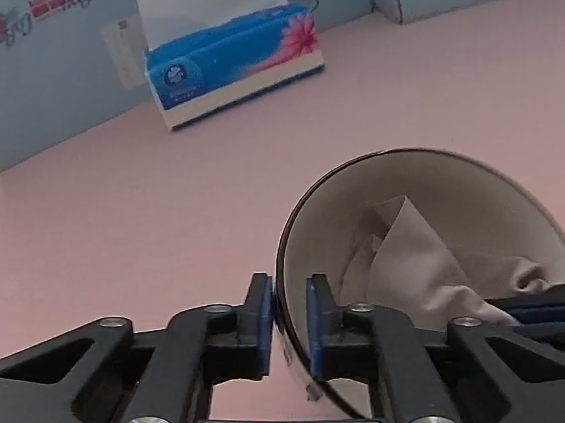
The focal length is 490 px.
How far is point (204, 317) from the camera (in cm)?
10.7
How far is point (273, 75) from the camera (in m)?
0.421
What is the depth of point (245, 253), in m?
0.270
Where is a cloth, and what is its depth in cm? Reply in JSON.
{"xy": [400, 265], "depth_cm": 17.0}
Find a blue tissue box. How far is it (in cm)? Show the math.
Pixel: (209, 68)
Endpoints: (152, 92), (314, 27)
Size in the image = √((314 - 152)² + (92 - 27)²) = 175 px
Actual size ≈ 15.0 cm
Depth = focal length · actual size / size in the image = 490 · 15.0 / 175 = 42.0 cm
